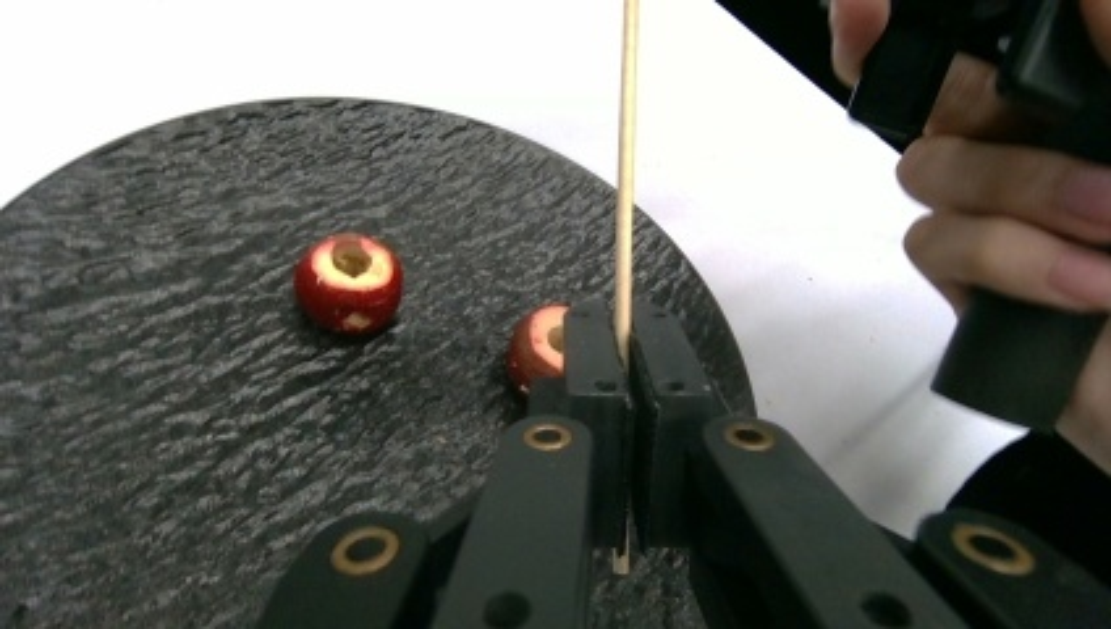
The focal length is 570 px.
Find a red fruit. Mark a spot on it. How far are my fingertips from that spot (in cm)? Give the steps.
Where the fingertips would meet: pixel (607, 347), depth ≈ 11.2 cm
Red fruit: pixel (349, 268), depth ≈ 15.7 cm
Ahead = object depth - fingertip depth = 15.7 - 11.2 = 4.5 cm
Right of the fingertips ≈ -6.7 cm
Down from the fingertips ≈ -1.9 cm
Distance = √(ahead² + right² + down²) = √(4.5² + (-6.7)² + (-1.9)²) = 8.3 cm
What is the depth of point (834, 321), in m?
0.26
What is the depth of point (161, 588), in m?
0.11
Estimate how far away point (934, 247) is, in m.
0.13
